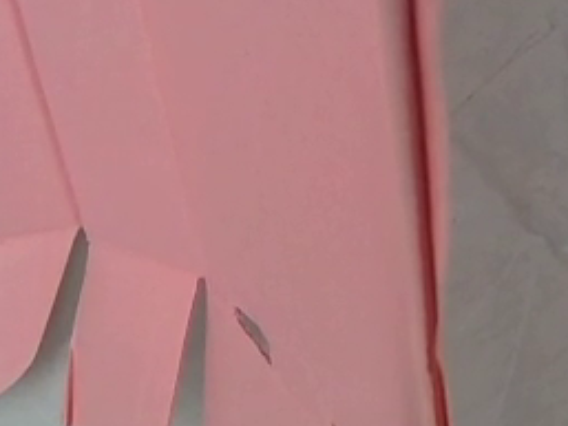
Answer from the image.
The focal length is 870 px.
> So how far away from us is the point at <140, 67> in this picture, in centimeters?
22.0cm
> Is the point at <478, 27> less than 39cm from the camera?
yes
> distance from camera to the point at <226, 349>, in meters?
0.226m
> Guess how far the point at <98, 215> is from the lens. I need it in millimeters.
228mm
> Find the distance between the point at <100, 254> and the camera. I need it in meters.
0.230m
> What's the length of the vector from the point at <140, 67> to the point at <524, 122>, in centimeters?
9.9cm
